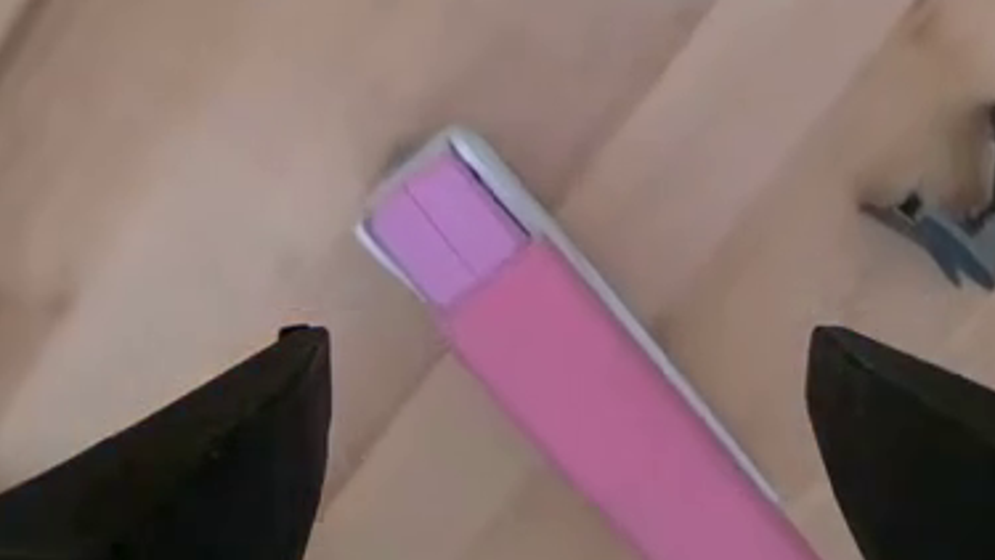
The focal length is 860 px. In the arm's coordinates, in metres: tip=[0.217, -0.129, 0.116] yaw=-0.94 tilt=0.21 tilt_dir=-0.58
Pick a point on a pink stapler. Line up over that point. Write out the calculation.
Pink stapler: at (627, 399)
Going straight down, the gripper lands at: (483, 222)
Error right in the picture: about 0.027 m
Error up in the picture: about -0.036 m
Picture right, in the arm's axes = (cos(yaw), sin(yaw)) = (cos(-0.94), sin(-0.94)) = (0.590, -0.808)
Picture up, in the arm's axes = (-sin(yaw), cos(yaw)) = (0.808, 0.590)
Move = error right * picture right + error up * picture up = 0.027 * (0.590, -0.808) + (-0.036) * (0.808, 0.590) = (-0.013, -0.043) m
Goal = tip + move = (0.217, -0.129) + (-0.013, -0.043) = (0.204, -0.172) m
Distance to move = sqrt((-0.013)^2 + (-0.043)^2) = 0.045 m
Lined up before moving (within 0.02 m)? 0.045 >= 0.02, so no
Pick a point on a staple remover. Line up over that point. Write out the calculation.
Staple remover: at (985, 203)
Going straight down, the gripper lands at: (483, 222)
Error right in the picture: about 0.152 m
Error up in the picture: about -0.013 m (measured parallel to the ground, though from here the point appears above the landing spot)
Picture right, in the arm's axes = (cos(yaw), sin(yaw)) = (cos(-0.94), sin(-0.94)) = (0.590, -0.808)
Picture up, in the arm's axes = (-sin(yaw), cos(yaw)) = (0.808, 0.590)
Move = error right * picture right + error up * picture up = 0.152 * (0.590, -0.808) + (-0.013) * (0.808, 0.590) = (0.079, -0.130) m
Goal = tip + move = (0.217, -0.129) + (0.079, -0.130) = (0.296, -0.259) m
Distance to move = sqrt(0.079^2 + (-0.130)^2) = 0.152 m
Lined up before moving (within 0.02 m)? 0.152 >= 0.02, so no
